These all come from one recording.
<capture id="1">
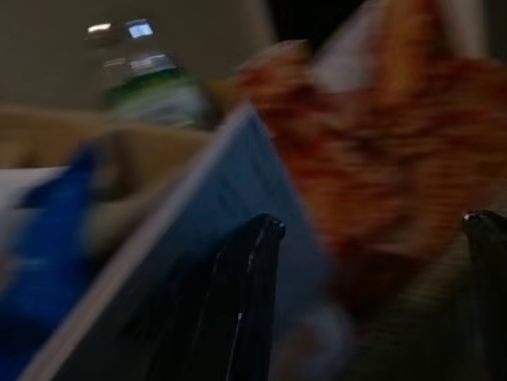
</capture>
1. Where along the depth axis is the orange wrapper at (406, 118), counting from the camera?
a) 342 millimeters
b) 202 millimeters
b
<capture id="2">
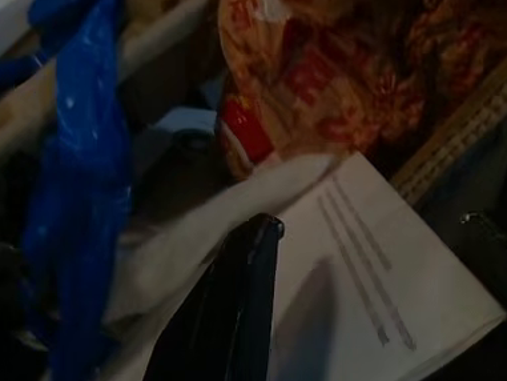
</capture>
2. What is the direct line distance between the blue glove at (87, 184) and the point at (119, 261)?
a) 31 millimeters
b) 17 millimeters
a
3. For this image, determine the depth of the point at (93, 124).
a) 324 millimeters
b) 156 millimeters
b
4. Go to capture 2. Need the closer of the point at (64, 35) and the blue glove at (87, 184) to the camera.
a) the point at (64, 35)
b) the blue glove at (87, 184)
b
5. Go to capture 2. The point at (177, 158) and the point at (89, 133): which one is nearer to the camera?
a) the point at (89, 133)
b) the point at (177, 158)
a
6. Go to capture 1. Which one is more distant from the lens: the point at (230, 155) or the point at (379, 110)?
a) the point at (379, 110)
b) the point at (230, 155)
a
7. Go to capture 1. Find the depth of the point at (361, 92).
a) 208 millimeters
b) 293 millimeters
a
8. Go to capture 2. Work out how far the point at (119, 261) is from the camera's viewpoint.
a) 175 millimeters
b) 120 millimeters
a
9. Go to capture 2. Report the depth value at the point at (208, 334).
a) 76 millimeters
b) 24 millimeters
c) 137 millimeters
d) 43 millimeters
a
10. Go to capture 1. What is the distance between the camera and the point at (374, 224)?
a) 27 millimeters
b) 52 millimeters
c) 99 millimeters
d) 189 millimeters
d
